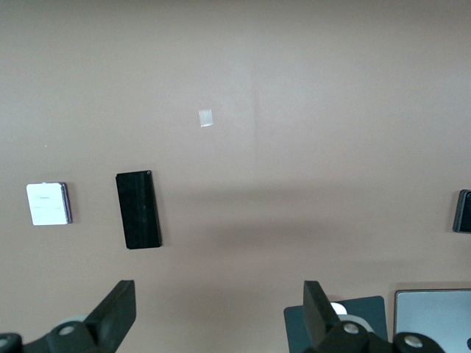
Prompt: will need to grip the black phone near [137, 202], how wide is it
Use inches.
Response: about 2.9 in

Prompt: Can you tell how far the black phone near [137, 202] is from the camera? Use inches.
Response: about 22.3 in

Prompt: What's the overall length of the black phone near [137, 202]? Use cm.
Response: about 15.5 cm

